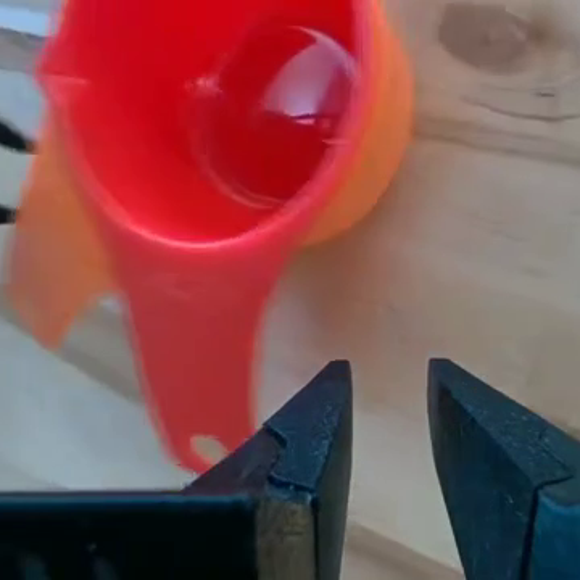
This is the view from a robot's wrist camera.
Along where the gripper points, the separation between its tips and the red handle at (x=194, y=379) is 1.5 centimetres.
Taken left-right from the claw, the red handle at (x=194, y=379) is located 4.7 centimetres to the left.
